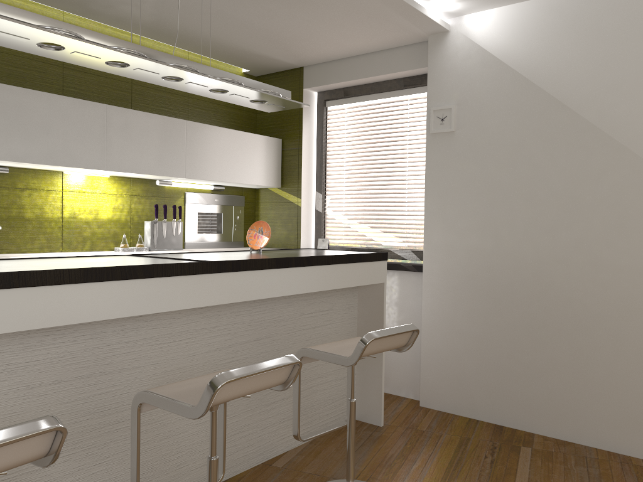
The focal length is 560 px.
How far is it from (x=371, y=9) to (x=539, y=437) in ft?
9.46

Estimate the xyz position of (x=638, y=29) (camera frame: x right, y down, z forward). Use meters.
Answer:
(1.80, -1.20, 3.16)

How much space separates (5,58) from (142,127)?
35.1 inches

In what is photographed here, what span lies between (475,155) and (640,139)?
0.98 meters

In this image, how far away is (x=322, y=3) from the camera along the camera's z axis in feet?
11.2

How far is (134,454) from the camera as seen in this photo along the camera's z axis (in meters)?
1.88

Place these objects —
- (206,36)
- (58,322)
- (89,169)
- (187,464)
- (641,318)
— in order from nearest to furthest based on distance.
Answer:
(58,322) → (187,464) → (641,318) → (89,169) → (206,36)

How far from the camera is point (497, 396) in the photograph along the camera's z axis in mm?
3690

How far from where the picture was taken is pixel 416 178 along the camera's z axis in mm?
4387

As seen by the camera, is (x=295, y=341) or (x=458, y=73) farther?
(x=458, y=73)

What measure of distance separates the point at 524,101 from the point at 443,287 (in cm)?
135

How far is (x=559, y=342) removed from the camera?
136 inches

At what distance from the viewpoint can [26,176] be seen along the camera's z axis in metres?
3.56

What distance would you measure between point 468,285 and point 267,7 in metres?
2.24

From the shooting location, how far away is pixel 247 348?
2.92 metres

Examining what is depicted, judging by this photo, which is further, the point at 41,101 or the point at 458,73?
the point at 458,73

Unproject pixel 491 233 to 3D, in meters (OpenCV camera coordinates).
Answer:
(1.13, -0.05, 3.70)

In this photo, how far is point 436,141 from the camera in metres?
3.94

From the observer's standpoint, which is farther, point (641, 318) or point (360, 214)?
point (360, 214)

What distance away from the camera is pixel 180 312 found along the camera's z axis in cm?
257

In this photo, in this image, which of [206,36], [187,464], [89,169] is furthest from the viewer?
[206,36]

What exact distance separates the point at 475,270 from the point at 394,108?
10.5 meters

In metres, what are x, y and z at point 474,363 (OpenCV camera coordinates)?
(1.04, 0.83, 3.79)
